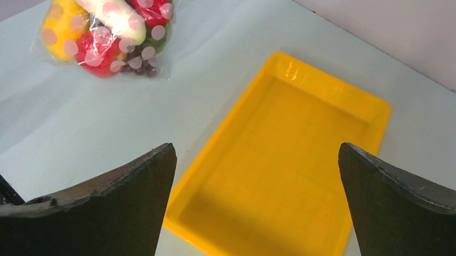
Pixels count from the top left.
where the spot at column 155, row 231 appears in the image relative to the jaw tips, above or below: Below.
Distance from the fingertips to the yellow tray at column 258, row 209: 12.9 in.
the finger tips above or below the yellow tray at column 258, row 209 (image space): Above.
